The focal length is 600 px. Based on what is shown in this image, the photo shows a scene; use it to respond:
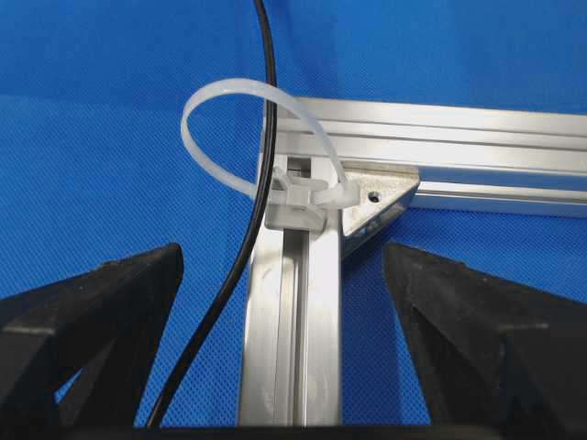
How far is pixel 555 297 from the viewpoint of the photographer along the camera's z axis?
4.19 inches

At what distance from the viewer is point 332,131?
215 millimetres

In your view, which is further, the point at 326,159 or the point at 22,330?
the point at 326,159

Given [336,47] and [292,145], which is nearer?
[292,145]

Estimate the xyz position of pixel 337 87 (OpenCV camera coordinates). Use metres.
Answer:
(0.022, -0.063, 0.267)

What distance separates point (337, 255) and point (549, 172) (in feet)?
0.271

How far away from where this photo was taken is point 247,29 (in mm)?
285

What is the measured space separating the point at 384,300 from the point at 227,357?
0.192 feet

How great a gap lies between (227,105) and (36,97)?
8.2cm

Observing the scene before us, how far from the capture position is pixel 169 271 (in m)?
0.143

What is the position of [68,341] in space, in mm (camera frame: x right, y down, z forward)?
(-34, 17, 91)

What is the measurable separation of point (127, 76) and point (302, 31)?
0.279 ft

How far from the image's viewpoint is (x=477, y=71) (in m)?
0.276

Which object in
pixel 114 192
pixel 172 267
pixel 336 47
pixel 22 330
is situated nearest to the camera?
pixel 22 330

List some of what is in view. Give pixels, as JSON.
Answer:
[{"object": "wire", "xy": [220, 299]}]

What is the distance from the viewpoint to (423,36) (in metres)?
0.288

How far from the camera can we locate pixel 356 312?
0.208 meters

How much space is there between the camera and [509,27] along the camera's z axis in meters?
0.293
